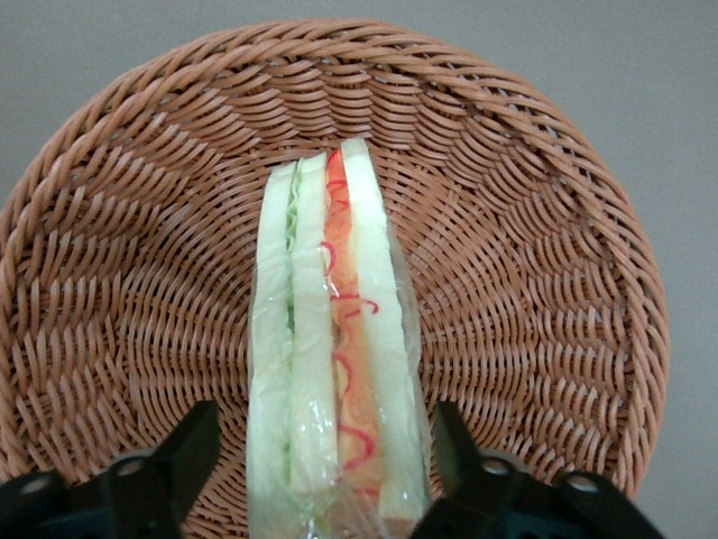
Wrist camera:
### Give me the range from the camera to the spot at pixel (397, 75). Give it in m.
About 0.17 meters from the camera.

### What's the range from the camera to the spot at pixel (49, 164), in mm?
170 millimeters.

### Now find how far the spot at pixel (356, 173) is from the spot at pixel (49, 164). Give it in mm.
The distance is about 120 millimeters.

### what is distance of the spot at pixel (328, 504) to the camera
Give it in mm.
That's 107 millimeters.

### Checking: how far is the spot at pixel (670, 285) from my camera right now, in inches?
That's 9 inches.

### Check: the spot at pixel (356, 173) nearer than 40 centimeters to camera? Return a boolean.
true

